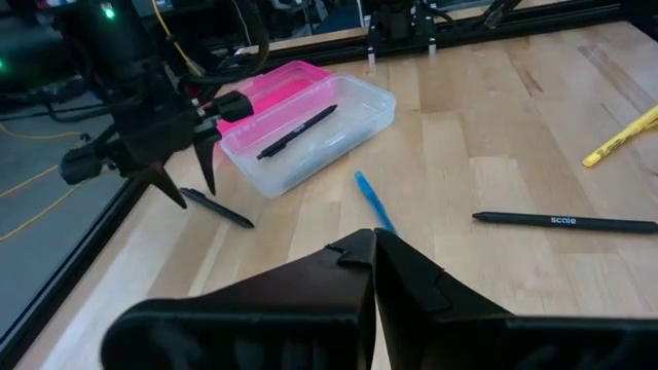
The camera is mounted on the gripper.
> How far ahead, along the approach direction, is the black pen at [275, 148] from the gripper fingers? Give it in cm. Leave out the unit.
34.0
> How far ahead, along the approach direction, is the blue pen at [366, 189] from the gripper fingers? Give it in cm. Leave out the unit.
24.6
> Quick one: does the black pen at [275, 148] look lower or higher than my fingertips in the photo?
higher
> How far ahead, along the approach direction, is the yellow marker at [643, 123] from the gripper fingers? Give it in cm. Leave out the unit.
25.3
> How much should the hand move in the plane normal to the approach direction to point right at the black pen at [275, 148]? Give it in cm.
left 8.8; down 4.7
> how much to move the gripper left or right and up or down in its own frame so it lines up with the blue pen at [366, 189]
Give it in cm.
right 2.6; down 7.1
